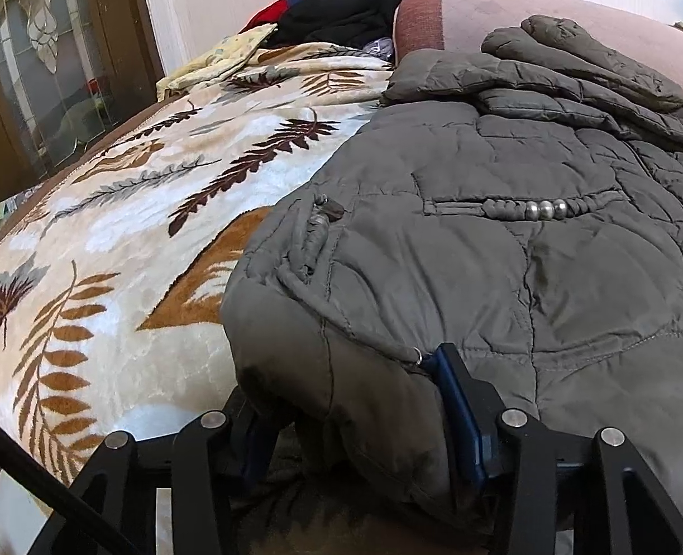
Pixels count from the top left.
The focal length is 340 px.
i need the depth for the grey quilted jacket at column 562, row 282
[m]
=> around 0.13 m
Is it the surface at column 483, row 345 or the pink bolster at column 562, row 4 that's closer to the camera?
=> the surface at column 483, row 345
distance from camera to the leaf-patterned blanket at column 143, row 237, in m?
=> around 0.24 m
